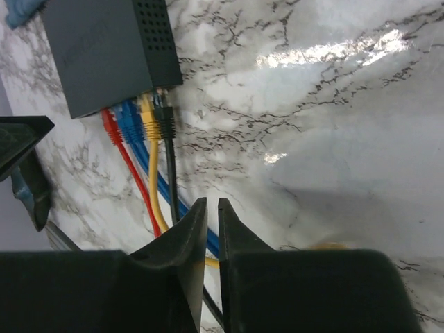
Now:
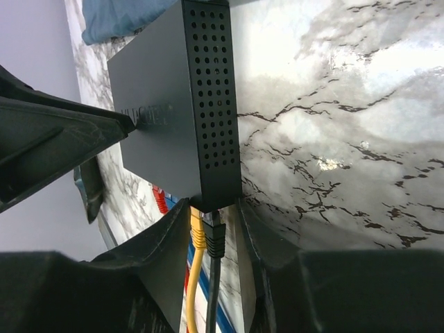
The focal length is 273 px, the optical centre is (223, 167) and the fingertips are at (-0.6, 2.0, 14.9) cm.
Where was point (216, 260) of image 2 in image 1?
[169, 140]
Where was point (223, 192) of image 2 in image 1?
[169, 71]
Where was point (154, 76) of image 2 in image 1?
out of view
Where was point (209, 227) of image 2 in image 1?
[159, 108]
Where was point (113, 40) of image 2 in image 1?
[41, 11]
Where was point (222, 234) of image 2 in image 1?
[170, 116]
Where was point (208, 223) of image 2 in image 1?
[158, 105]
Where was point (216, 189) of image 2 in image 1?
[161, 68]
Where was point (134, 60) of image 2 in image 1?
out of view
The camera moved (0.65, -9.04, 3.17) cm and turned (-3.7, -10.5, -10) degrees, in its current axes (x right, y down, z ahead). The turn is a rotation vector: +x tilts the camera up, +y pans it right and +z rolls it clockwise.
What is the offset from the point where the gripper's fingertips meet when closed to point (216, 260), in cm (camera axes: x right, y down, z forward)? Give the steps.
In image 1: (169, 140)
Lens distortion: small
With the camera's turn undone = (169, 140) rotated by (3.7, 10.5, 10) degrees = (226, 118)
Disparity in y = 118 - 260 = -142 px
Pixels from centre = 118 - 167 = -49 px
Depth = (focal length * move down - pixels from centre * move ahead) / disparity = (273 * (-9.04) - (-49) * 3.17) / (-142) = (-2467.92 - (-155.33)) / (-142) = -2312.59 / (-142) = 16.3 cm
Right of the camera = (x - centre x) * depth / focal length = (216 - 223) * 16.3 / 273 = -0.4 cm
Down from the camera = (y - centre y) * depth / focal length = (260 - 167) * 16.3 / 273 = 5.6 cm
Offset = (right, down, depth) - fingertips = (-0.4, 5.6, 16.3) - (-0.6, 2.0, 14.9) = (0.2, 3.6, 1.4) cm
Between the fingers? no
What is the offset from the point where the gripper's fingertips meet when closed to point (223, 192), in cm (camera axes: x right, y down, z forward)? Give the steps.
In image 1: (169, 71)
Lens distortion: small
With the camera's turn undone = (169, 71) rotated by (3.7, 10.5, 10) degrees = (238, 48)
Disparity in y = 48 - 192 = -144 px
Pixels from centre = 48 - 167 = -119 px
Depth = (focal length * move down - pixels from centre * move ahead) / disparity = (273 * (-9.04) - (-119) * 3.17) / (-144) = (-2467.92 - (-377.23)) / (-144) = -2090.69 / (-144) = 14.5 cm
Right of the camera = (x - centre x) * depth / focal length = (223 - 223) * 14.5 / 273 = 0.0 cm
Down from the camera = (y - centre y) * depth / focal length = (192 - 167) * 14.5 / 273 = 1.3 cm
Offset = (right, down, depth) - fingertips = (0.0, 1.3, 14.5) - (-0.6, 2.0, 14.9) = (0.6, -0.7, -0.4) cm
Between the fingers? yes
